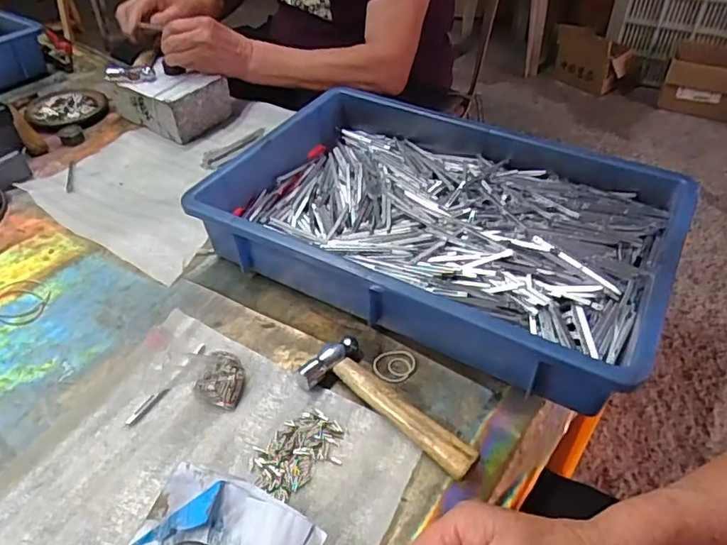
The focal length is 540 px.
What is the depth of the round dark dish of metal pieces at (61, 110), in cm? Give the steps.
Edge pixels: (24, 116), (108, 103)
True size across the view ≈ 12.9 cm
Size in the image = sqrt((108 - 24)^2 + (116 - 103)^2) = 85 px
Depth = focal length * true size / size in the image = 540 * 12.9 / 85 = 82.0 cm
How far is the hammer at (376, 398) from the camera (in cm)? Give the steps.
Edge pixels: (321, 348), (462, 479)
True size across the view ≈ 15.3 cm
Size in the image = sqrt((462 - 321)^2 + (479 - 348)^2) = 192 px
Depth = focal length * true size / size in the image = 540 * 15.3 / 192 = 43.0 cm
